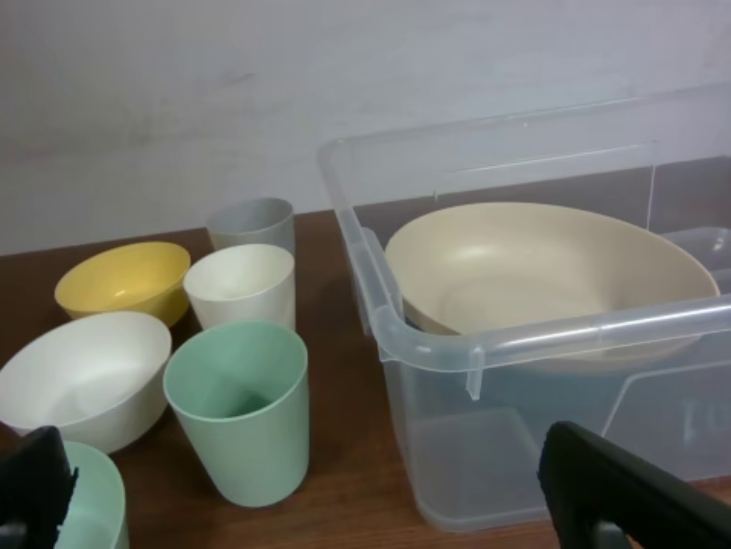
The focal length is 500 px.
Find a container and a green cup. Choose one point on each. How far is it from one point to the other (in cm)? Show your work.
Container: at (672, 162), depth ≈ 42.2 cm
Green cup: at (236, 378), depth ≈ 29.6 cm
Offset across the image ≈ 39.0 cm
Depth offset = 42.2 - 29.6 = 12.6 cm
Straight-line distance = √(offset across the image² + depth offset²) = √(39.0² + 12.6²) = 41.0 cm
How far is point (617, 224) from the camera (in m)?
0.366
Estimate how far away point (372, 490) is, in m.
0.269
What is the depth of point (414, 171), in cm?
40.7
